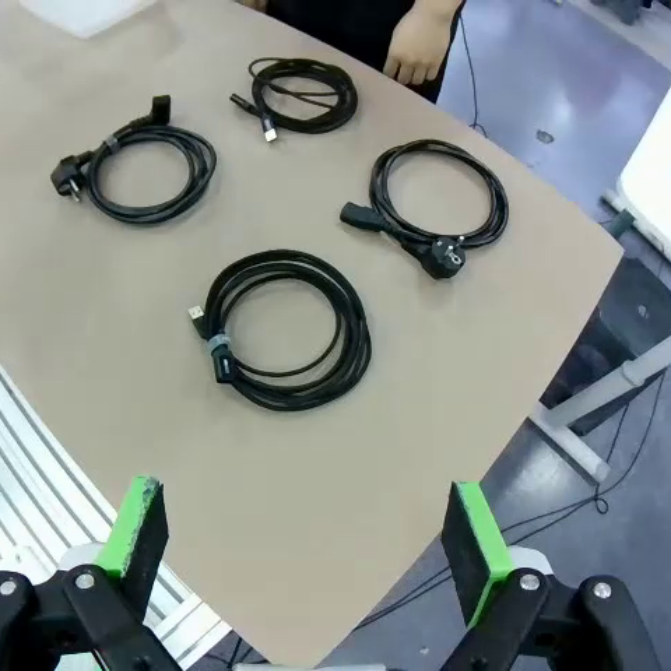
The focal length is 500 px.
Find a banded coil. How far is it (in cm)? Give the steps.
Position in the image: (285, 329)
Edge pixels: (213, 359), (360, 301)
Apparent size = √((360 − 213)² + (359 − 301)²) = 158 px
True size ≈ 14.9 cm
Distance = focal length × true size / apparent size = 500 × 14.9 / 158 = 47.2 cm
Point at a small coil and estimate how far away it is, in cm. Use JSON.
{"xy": [295, 94], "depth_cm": 58.9}
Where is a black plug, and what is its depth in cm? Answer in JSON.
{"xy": [67, 175], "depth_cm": 51.4}
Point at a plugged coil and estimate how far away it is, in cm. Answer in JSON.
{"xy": [441, 203], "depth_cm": 53.5}
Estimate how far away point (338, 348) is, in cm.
47.3
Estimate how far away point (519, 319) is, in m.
0.484
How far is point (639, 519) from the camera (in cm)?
121.3
